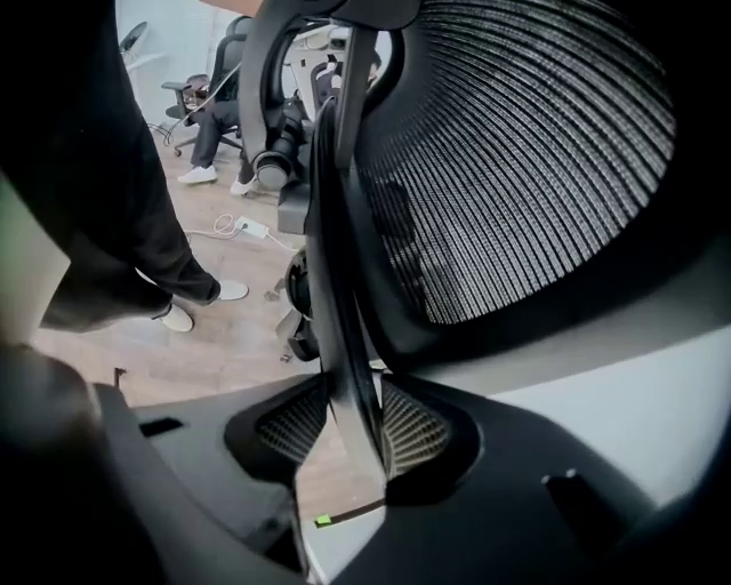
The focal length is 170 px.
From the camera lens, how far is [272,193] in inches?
45.82

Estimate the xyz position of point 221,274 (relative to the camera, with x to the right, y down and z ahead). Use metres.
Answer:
(-0.857, -0.095, 0.846)

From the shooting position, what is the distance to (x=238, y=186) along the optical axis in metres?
0.90

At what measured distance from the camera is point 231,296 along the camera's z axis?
85.1 centimetres

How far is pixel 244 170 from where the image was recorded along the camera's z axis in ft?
2.68

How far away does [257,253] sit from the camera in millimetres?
1001

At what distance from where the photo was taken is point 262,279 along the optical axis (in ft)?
3.21

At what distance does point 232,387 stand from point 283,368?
307 mm

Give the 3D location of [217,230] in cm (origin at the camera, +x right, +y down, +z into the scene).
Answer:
(-95.5, -39.1, 87.9)

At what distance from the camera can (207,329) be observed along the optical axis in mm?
732

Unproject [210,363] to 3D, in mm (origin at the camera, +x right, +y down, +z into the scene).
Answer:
(-822, 389, 692)

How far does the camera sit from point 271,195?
3.784ft

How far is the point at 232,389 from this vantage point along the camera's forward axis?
0.71m
